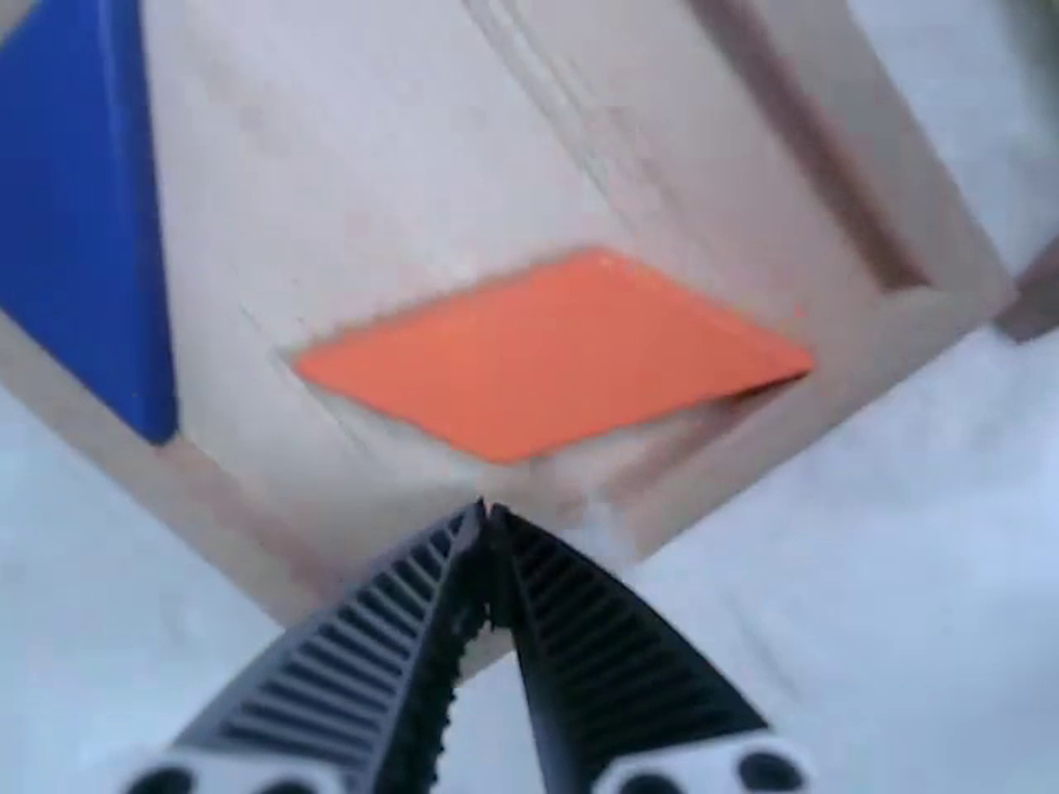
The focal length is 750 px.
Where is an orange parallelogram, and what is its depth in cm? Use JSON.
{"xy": [555, 349], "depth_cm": 11.9}
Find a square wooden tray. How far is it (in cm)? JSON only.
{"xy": [828, 148], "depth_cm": 10.8}
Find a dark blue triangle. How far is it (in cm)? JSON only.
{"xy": [81, 200], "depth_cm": 11.0}
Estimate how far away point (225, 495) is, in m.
0.132
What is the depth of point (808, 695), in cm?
14.2
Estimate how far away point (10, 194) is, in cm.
11.0
